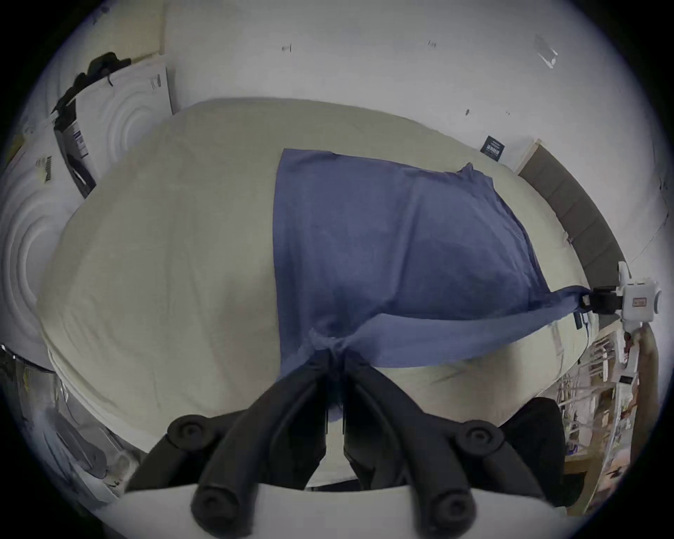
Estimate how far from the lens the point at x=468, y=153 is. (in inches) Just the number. 28
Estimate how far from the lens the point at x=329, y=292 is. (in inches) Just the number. 9
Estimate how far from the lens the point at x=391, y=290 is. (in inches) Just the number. 10
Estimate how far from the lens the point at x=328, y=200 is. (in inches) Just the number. 12
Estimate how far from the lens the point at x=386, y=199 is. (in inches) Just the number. 13
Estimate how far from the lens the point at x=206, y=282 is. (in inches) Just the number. 8
